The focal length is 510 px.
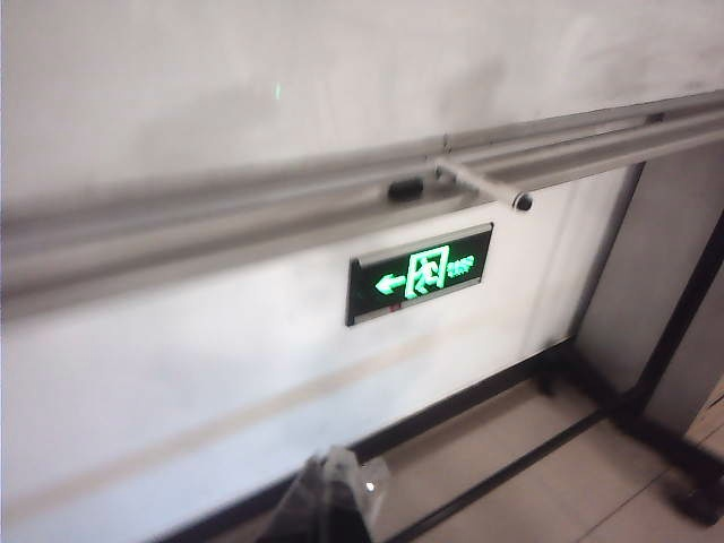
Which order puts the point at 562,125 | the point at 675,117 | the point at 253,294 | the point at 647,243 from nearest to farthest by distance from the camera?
1. the point at 562,125
2. the point at 675,117
3. the point at 253,294
4. the point at 647,243

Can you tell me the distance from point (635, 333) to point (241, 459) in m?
1.118

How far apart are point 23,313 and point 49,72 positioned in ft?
0.488

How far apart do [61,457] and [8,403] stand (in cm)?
15.5

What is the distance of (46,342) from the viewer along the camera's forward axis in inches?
28.20

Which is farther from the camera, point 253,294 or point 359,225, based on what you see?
point 253,294

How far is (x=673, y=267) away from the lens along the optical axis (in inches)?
52.11

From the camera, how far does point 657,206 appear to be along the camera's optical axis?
135.0 centimetres

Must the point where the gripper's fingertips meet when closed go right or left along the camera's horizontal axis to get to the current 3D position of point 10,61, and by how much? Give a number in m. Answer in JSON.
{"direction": "left", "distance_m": 0.193}

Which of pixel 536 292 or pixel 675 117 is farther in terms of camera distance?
pixel 536 292

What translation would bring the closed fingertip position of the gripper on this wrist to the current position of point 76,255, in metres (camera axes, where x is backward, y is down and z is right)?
(-0.252, -0.050, -0.189)

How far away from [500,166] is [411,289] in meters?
0.578

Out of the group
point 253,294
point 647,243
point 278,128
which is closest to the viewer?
point 278,128

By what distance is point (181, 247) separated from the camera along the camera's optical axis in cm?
38.4

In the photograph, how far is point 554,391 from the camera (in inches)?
66.74

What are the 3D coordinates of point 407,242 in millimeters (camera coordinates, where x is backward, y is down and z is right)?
(-1039, -61, 74)

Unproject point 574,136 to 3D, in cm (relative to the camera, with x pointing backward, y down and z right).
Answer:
(-63.9, -16.9, 25.1)

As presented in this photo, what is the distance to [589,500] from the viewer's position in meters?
1.370

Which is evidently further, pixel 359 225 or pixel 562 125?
pixel 562 125

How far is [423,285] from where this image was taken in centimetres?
113.0

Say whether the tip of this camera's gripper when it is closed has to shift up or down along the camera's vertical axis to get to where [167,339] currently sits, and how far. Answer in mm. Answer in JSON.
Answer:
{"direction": "down", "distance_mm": 70}

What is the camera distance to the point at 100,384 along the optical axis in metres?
0.802

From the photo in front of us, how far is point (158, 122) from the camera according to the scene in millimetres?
351

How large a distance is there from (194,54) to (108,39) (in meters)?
0.052

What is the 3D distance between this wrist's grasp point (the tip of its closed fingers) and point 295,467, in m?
1.231

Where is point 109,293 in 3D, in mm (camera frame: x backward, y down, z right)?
(-342, 14, -174)

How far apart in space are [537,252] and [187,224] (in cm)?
111.8
